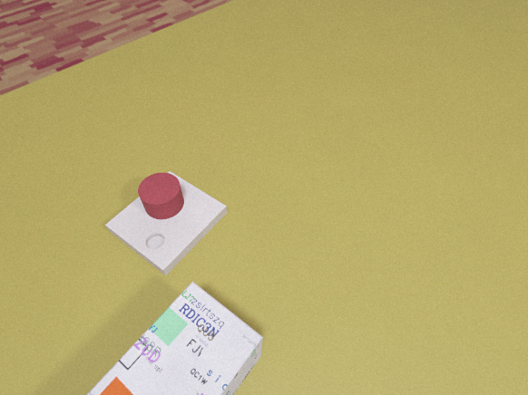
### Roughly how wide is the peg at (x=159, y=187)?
3 cm

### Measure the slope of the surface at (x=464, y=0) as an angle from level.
0 deg

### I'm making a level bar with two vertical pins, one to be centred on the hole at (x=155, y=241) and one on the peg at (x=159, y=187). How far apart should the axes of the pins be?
3 cm

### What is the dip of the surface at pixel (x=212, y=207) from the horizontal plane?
0 deg

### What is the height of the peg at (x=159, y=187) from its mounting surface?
2 cm

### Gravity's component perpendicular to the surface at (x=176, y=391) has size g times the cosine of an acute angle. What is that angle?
0 deg

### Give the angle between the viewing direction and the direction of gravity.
38 deg

